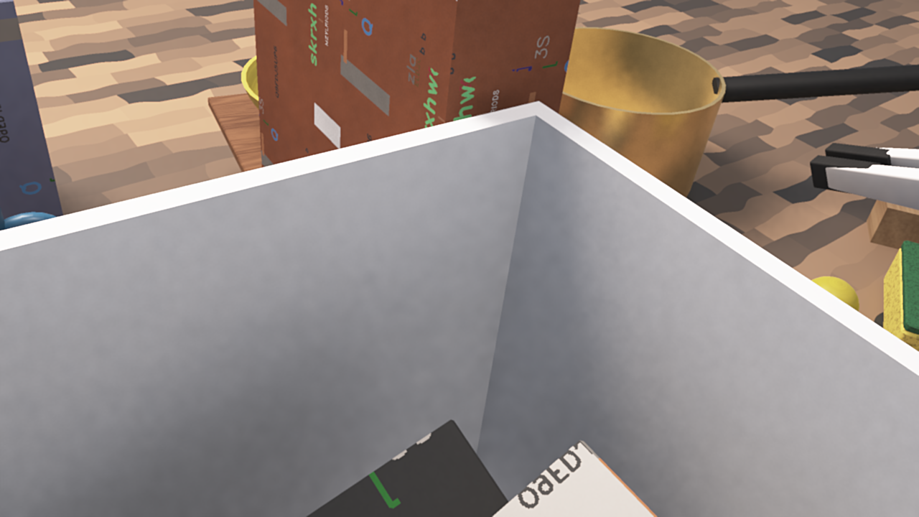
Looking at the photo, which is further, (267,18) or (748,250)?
(267,18)

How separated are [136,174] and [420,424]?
1.256 feet

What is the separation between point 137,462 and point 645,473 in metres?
0.191

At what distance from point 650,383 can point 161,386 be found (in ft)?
0.573

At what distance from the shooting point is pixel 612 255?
300mm

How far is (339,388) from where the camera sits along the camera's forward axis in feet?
1.097

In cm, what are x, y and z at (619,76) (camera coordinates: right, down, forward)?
(15.1, -17.2, 76.7)

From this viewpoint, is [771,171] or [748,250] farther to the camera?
[771,171]

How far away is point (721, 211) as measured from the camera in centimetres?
69.2

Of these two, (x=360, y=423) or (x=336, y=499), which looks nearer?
(x=336, y=499)

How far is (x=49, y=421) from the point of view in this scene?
258 millimetres

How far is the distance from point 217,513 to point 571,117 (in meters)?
0.410

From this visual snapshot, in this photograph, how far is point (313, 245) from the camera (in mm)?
283

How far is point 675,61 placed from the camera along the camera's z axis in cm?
73.2

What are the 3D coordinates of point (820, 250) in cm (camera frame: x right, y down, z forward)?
(29.2, -0.6, 65.9)

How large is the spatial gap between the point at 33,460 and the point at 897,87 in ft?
2.215

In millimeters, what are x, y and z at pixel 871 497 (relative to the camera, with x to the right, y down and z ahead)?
(120, 70, 238)

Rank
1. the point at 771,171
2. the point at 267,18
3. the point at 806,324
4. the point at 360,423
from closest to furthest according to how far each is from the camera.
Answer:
the point at 806,324, the point at 360,423, the point at 267,18, the point at 771,171

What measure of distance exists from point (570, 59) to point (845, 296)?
33.2 centimetres

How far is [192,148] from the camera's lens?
68.7 cm

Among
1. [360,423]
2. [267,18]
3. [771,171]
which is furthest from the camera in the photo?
[771,171]

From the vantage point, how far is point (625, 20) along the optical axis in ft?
3.412

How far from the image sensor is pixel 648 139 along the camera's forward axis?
0.625 meters
